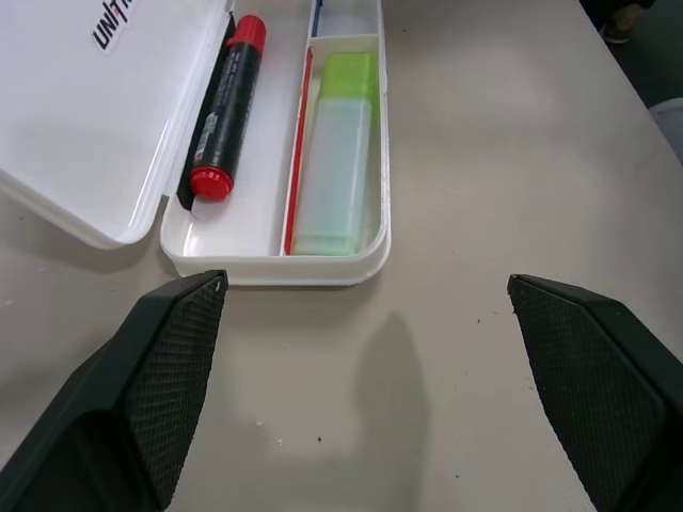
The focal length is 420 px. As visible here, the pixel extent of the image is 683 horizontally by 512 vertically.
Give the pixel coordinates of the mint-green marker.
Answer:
[339, 156]

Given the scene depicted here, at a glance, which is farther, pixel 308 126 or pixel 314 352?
pixel 308 126

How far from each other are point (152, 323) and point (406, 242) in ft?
0.373

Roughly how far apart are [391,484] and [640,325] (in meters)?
0.084

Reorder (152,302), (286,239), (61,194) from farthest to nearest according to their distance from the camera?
(286,239) > (61,194) > (152,302)

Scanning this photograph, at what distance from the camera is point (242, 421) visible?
0.136m

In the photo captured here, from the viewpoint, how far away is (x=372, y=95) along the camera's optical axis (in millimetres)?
197

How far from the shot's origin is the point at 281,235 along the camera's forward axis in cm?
17.1

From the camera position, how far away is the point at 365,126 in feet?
0.617

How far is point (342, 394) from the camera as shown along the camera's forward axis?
0.138 m

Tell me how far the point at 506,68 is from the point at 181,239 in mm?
182

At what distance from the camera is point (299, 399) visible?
139mm

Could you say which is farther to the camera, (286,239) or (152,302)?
(286,239)

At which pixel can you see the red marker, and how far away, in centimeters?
[218,107], 19.4 centimeters

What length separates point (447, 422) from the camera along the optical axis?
0.129 metres

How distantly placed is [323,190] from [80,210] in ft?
0.283

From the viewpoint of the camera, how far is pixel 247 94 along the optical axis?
201mm

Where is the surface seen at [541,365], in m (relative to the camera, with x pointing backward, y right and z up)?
(-0.089, 0.042, -0.023)

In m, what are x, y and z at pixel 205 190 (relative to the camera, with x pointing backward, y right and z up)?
(-0.178, -0.058, 0.029)
